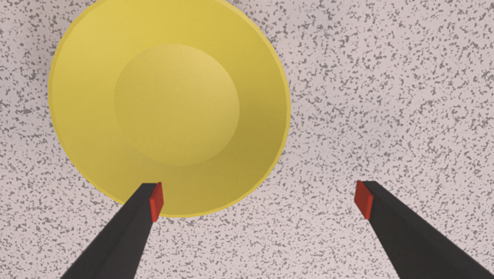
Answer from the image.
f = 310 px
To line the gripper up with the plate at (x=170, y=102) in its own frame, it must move 1.3 centimeters up.
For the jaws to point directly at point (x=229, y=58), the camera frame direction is up.
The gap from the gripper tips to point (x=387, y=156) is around 17.5 centimeters.
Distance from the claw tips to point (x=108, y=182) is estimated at 16.1 centimeters.
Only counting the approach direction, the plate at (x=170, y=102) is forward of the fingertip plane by 11.9 centimeters.
